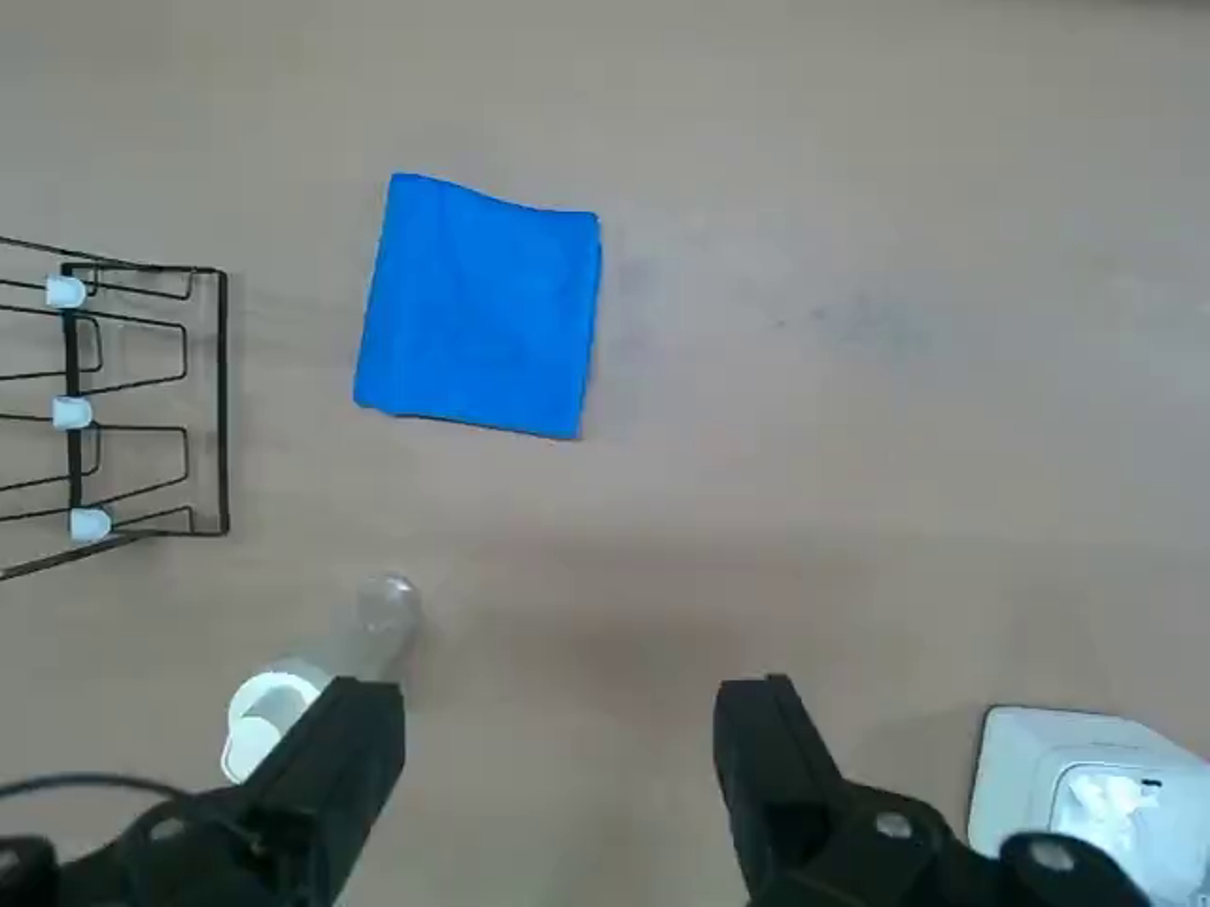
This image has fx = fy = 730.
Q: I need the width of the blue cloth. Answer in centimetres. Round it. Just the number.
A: 18
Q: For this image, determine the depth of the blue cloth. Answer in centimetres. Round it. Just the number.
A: 59
